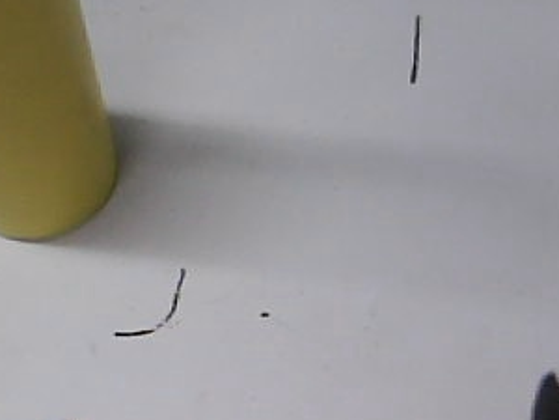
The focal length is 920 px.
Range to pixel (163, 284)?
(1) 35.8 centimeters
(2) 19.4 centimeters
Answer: 1
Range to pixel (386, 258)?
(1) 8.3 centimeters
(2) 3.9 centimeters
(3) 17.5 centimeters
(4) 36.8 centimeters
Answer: 4
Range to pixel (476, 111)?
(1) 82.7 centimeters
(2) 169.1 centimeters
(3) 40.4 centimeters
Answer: 3
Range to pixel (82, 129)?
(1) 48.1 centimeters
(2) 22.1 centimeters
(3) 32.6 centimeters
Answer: 3
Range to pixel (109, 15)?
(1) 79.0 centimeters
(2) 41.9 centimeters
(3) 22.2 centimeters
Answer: 2
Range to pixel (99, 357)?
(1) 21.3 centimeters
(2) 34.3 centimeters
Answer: 2
